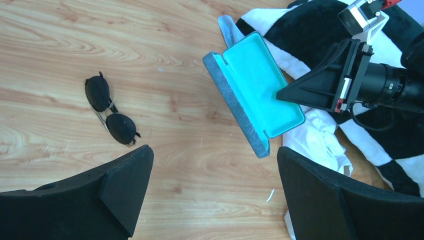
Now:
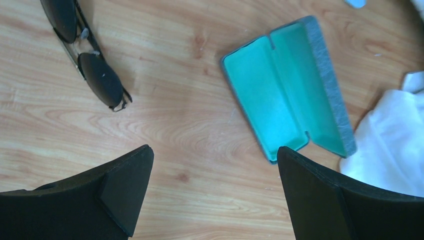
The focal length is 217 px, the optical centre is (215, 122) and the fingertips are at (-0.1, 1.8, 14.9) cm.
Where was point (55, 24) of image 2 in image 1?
[94, 102]
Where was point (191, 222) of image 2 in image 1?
[189, 227]
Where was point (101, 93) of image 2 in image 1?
[119, 136]
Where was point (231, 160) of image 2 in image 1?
[207, 172]
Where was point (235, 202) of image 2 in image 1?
[218, 205]
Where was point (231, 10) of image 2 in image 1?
[187, 84]
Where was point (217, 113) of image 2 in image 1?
[192, 142]
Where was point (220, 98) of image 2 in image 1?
[192, 132]
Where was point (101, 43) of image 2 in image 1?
[117, 110]
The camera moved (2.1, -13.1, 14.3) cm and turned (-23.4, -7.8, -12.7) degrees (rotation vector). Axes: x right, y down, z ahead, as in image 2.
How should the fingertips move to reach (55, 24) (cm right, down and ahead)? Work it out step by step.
In image 1: (94, 102)
Lens distortion: small
With the camera's turn undone = (94, 102) rotated by (23.4, 7.8, 12.7) degrees = (133, -18)
Parallax in x = 133 - 55 = 78 px
Pixels from centre = 133 - 215 = -82 px
Depth = (focal length * move right - pixels from centre * move ahead) / parallax = (217 * 2.1 - (-82) * 14.3) / 78 = (455.7 - (-1172.6)) / 78 = 1628.3 / 78 = 20.9 cm
Right of the camera ≈ -15.7 cm
Down from the camera ≈ -9.6 cm
Offset = (right, down, depth) - fingertips = (-15.7, -9.6, 20.9) - (-0.1, 1.8, 14.9) = (-15.6, -11.4, 6.0) cm
Would closing now pinch that exact spot? no
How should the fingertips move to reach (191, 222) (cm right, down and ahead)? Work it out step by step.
In image 1: (189, 227)
Lens distortion: small
With the camera's turn undone = (189, 227) rotated by (23.4, 7.8, 12.7) degrees = (209, 127)
Parallax in y = 127 - 222 = -95 px
Pixels from centre = 127 - 122 = 5 px
Depth = (focal length * move down - pixels from centre * move ahead) / parallax = (217 * (-13.1) - 5 * 14.3) / (-95) = (-2842.7 - 71.5) / (-95) = -2914.2 / (-95) = 30.7 cm
Right of the camera ≈ -3.5 cm
Down from the camera ≈ 14.2 cm
Offset = (right, down, depth) - fingertips = (-3.5, 14.2, 30.7) - (-0.1, 1.8, 14.9) = (-3.4, 12.4, 15.8) cm
Would closing now pinch that exact spot? no
